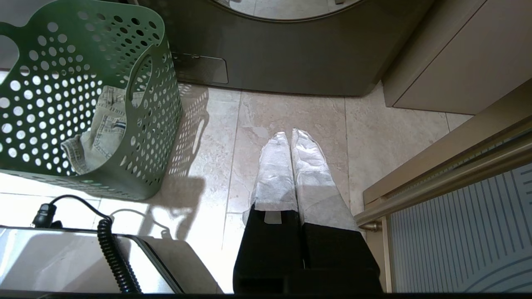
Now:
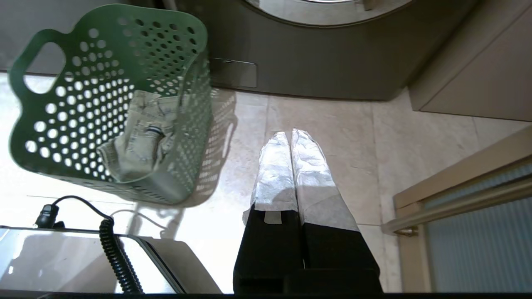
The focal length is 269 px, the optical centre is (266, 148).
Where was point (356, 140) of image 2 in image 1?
[328, 136]
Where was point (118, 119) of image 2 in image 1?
[85, 115]
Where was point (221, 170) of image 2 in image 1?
[190, 166]
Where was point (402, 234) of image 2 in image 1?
[368, 229]
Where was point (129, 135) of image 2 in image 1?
[96, 130]
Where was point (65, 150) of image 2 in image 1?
[22, 145]
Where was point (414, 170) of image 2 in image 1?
[385, 165]
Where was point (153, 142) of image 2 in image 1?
[119, 137]
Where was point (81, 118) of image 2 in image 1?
[41, 114]
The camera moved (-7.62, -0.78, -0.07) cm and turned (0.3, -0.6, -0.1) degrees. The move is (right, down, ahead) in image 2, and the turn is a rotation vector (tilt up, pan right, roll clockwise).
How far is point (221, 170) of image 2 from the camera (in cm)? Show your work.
In image 1: (190, 166)
Lens distortion: small
Corrected for the turn = (190, 166) rotated by (-0.3, 0.6, 0.1) degrees = (193, 167)
Shift in x = 193 − 221 = -28 px
Pixels from centre = 193 − 266 = -73 px
Depth = (focal length × move right − pixels from centre × move ahead) ÷ shift = (269 × (-7.62) − (-73) × (-0.07)) ÷ (-28) = (-2049.78 − 5.11) ÷ (-28) = -2054.89 ÷ (-28) = 73.4 cm
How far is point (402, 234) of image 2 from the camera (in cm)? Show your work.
In image 1: (368, 229)
Lens distortion: small
Corrected for the turn = (368, 229) rotated by (-0.3, 0.6, 0.1) degrees = (371, 231)
Shift in x = 371 − 402 = -31 px
Pixels from centre = 371 − 266 = 105 px
Depth = (focal length × move right − pixels from centre × move ahead) ÷ shift = (269 × (-7.62) − 105 × (-0.07)) ÷ (-31) = (-2049.78 − (-7.35)) ÷ (-31) = -2042.43 ÷ (-31) = 65.9 cm
